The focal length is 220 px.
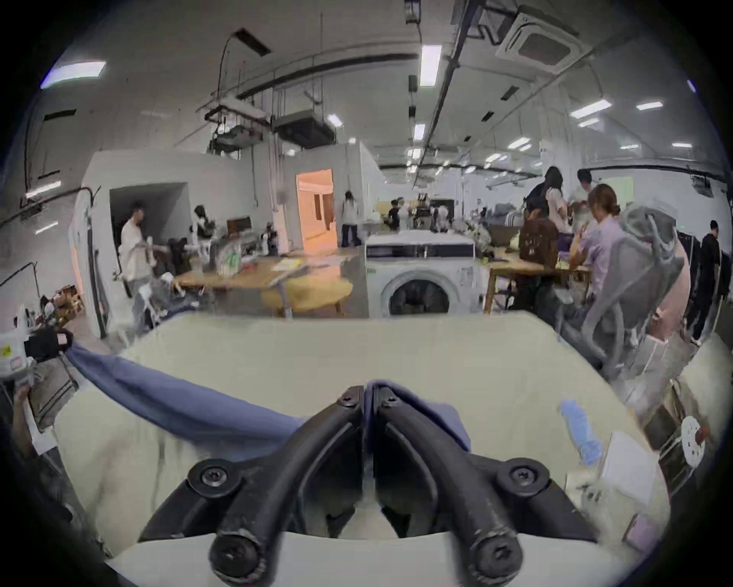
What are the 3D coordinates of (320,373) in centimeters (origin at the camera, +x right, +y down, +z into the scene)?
(-13.5, 23.2, 59.8)

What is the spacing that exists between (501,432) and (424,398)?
0.203 meters

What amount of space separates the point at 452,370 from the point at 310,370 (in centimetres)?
41.6

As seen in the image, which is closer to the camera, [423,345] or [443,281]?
[423,345]

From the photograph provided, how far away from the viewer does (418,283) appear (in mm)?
1150

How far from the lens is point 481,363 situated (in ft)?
1.866

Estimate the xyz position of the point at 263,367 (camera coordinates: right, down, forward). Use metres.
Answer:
(-0.330, 0.237, 0.622)

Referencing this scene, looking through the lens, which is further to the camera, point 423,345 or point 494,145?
point 494,145

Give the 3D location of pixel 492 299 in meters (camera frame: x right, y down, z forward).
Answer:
(0.717, 0.030, 1.106)

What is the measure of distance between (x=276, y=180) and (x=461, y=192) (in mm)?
5845

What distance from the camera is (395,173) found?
659.8 centimetres

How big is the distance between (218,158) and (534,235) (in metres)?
6.183

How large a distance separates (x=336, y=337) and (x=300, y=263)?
25.03 inches

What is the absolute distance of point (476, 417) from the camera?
394 mm

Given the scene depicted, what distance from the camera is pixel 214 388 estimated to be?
50.9cm

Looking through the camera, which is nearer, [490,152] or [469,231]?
[469,231]

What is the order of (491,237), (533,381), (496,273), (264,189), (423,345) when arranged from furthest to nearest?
(264,189) → (491,237) → (496,273) → (423,345) → (533,381)

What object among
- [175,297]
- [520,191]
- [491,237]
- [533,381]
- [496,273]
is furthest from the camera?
[520,191]

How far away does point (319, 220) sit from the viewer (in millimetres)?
5895

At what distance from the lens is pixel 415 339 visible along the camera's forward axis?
0.741 metres

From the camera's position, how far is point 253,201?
515.6 centimetres

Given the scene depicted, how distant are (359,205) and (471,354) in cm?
561.9

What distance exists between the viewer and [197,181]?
3.442 meters
